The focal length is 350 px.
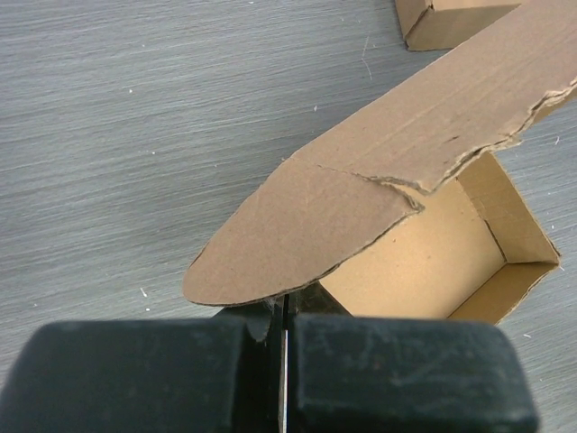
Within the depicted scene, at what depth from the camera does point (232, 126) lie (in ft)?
1.267

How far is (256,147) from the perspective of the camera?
0.387 m

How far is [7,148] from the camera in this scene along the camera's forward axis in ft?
1.148

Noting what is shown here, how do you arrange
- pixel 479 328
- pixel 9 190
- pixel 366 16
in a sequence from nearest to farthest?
pixel 479 328, pixel 9 190, pixel 366 16

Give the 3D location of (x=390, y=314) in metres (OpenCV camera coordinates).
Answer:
(0.108, 0.102, 0.373)

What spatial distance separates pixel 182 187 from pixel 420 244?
0.869ft

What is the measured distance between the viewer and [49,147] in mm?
356

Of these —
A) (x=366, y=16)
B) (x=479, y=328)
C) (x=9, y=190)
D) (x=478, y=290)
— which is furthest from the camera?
(x=366, y=16)

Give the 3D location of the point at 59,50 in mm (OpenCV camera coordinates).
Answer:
(-243, -178, 368)

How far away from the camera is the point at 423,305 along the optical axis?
15.01 inches

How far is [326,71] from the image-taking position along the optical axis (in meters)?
0.411

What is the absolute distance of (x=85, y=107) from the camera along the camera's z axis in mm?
366

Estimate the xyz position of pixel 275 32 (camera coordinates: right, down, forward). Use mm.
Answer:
(-16, -216, 407)

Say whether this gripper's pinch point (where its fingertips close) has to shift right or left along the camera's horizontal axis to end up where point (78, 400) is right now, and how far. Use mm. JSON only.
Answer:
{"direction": "left", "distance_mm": 16}

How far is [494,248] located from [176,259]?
1.168 feet

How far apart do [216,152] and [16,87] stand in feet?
0.696

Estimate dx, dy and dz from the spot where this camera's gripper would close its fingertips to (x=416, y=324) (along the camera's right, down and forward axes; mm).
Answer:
(15, -7, -116)

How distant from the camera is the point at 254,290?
0.091m

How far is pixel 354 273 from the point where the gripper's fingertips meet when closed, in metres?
0.236

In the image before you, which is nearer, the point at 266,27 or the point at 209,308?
the point at 209,308

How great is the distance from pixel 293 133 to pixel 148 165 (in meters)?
0.160

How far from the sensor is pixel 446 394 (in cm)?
3.0

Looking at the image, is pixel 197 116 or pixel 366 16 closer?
pixel 197 116

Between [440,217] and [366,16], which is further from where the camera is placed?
[366,16]

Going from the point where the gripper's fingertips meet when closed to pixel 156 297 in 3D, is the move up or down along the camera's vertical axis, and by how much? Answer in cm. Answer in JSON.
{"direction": "down", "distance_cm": 6.2}

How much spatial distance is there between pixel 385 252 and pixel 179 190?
22.8 cm

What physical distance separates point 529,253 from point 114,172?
1.470 feet
